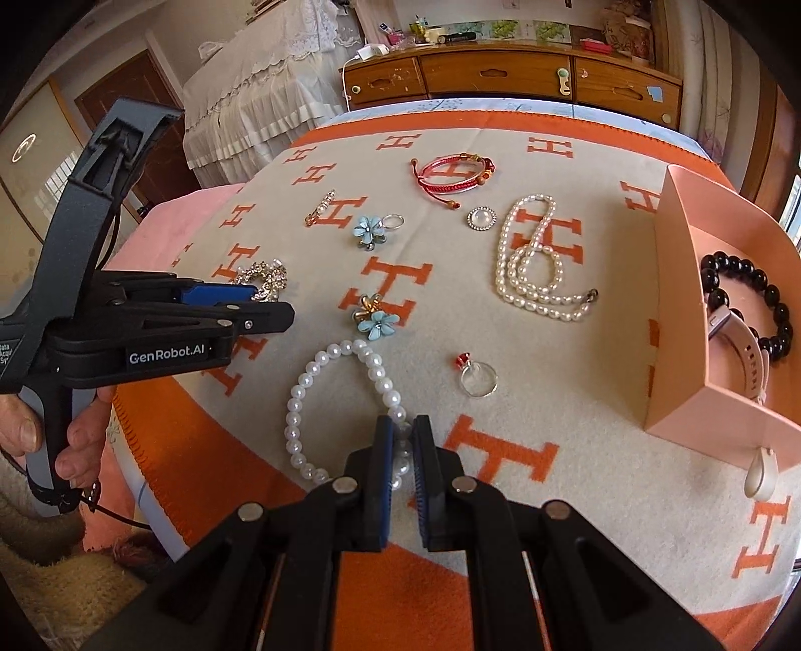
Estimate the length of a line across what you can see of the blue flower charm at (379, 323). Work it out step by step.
Real size ≈ 2.2 cm
Edges: (359, 330), (399, 318)
Size in the image = √((399 - 359)² + (330 - 318)²) = 42 px
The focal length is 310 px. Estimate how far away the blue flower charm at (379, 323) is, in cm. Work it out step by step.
Distance from the camera = focal length × real size / size in the image = 310 × 2.2 / 42 = 16.2 cm
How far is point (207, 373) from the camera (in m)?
0.19
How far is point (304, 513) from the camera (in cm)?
6.4
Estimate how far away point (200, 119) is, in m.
1.27
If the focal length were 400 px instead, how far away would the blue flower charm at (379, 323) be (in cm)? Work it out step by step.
Distance from the camera = focal length × real size / size in the image = 400 × 2.2 / 42 = 21.0 cm
